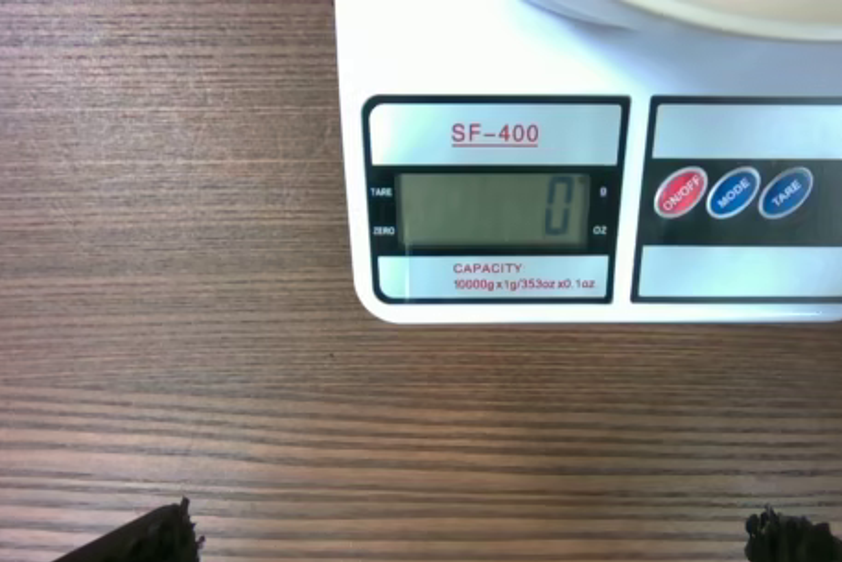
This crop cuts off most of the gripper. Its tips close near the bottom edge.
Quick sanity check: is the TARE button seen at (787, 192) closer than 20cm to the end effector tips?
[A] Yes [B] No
A
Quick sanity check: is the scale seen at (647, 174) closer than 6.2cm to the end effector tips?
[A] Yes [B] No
B
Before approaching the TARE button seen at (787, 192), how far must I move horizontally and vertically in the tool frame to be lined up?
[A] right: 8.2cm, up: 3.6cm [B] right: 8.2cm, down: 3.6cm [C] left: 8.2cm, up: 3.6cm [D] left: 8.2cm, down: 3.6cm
A
